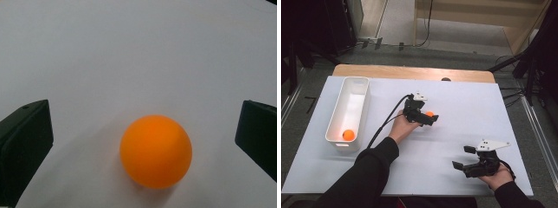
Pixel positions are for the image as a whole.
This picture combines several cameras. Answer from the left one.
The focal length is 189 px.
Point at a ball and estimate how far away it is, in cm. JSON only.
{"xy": [155, 151], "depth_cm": 9.4}
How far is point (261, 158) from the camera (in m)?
0.080
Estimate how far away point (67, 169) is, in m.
0.114
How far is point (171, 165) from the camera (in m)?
0.095
